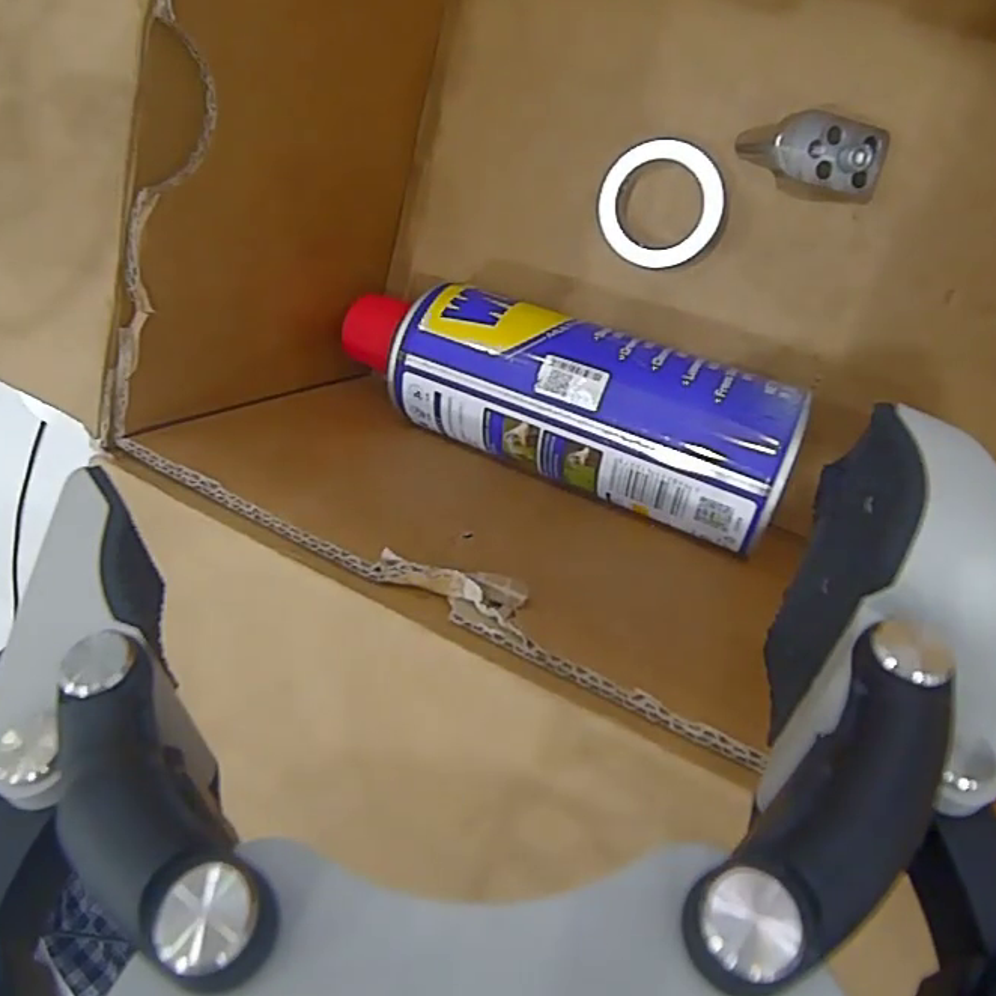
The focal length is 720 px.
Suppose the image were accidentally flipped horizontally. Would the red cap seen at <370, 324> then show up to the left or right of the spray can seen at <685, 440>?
Right.
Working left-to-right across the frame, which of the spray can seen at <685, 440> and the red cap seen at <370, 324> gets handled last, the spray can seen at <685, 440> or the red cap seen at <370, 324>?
The spray can.
